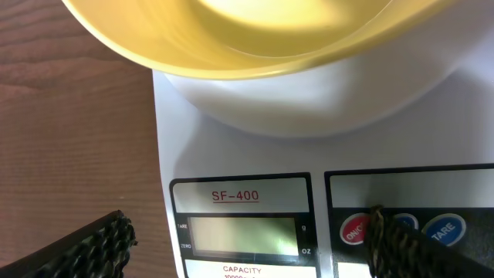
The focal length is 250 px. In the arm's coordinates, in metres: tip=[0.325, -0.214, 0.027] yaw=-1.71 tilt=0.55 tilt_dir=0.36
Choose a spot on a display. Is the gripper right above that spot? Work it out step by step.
Display: at (231, 241)
Spot straight below the gripper: (257, 216)
Error right in the image ≈ -0.012 m
Error up in the image ≈ -0.013 m
Image right, in the arm's axes = (cos(yaw), sin(yaw)) = (cos(-1.71), sin(-1.71)) = (-0.139, -0.990)
Image up, in the arm's axes = (-sin(yaw), cos(yaw)) = (0.990, -0.139)
Move = error right × image right + error up × image up = -0.012 × (-0.139, -0.990) + (-0.013) × (0.990, -0.139) = (-0.011, 0.014) m
Goal = tip + move = (0.325, -0.214) + (-0.011, 0.014) = (0.314, -0.200) m
Distance to move = √((-0.011)² + 0.014²) = 0.018 m
Lined up (within 0.02 m)? 0.018 < 0.02, so yes
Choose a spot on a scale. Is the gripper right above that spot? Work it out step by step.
Scale: at (247, 154)
Spot straight below the gripper: (257, 216)
Error right in the image ≈ -0.004 m
Error up in the image ≈ 0.028 m
Image right, in the arm's axes = (cos(yaw), sin(yaw)) = (cos(-1.71), sin(-1.71)) = (-0.139, -0.990)
Image up, in the arm's axes = (-sin(yaw), cos(yaw)) = (0.990, -0.139)
Move = error right × image right + error up × image up = -0.004 × (-0.139, -0.990) + 0.028 × (0.990, -0.139) = (0.028, 0.000) m
Goal = tip + move = (0.325, -0.214) + (0.028, 0.000) = (0.353, -0.214) m
Distance to move = √(0.028² + 0.000²) = 0.028 m
Lined up (within 0.02 m)? 0.028 ≥ 0.02, so no
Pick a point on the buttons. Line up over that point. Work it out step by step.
Buttons: at (444, 230)
Spot straight below the gripper: (257, 216)
Error right in the image ≈ 0.070 m
Error up in the image ≈ 0.002 m
Image right, in the arm's axes = (cos(yaw), sin(yaw)) = (cos(-1.71), sin(-1.71)) = (-0.139, -0.990)
Image up, in the arm's axes = (-sin(yaw), cos(yaw)) = (0.990, -0.139)
Move = error right × image right + error up × image up = 0.070 × (-0.139, -0.990) + 0.002 × (0.990, -0.139) = (-0.008, -0.070) m
Goal = tip + move = (0.325, -0.214) + (-0.008, -0.070) = (0.317, -0.284) m
Distance to move = √((-0.008)² + (-0.070)²) = 0.070 m
Lined up already (within 0.02 m)? 0.070 ≥ 0.02, so no
